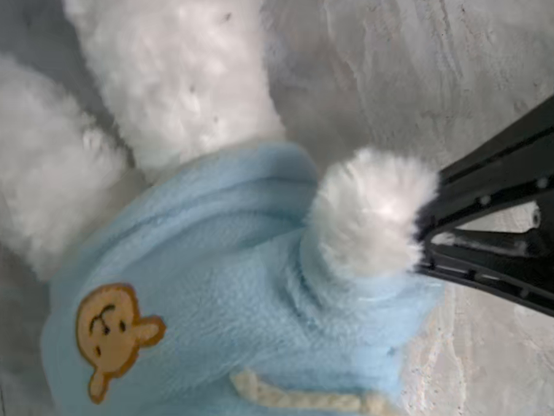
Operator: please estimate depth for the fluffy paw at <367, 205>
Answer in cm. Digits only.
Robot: 10.6
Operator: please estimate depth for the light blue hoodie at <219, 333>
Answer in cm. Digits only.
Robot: 12.8
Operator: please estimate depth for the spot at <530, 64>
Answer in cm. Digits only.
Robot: 39.0
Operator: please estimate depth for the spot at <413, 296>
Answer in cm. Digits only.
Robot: 12.1
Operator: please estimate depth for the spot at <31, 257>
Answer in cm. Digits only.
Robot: 17.8
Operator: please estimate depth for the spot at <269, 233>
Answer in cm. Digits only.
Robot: 14.0
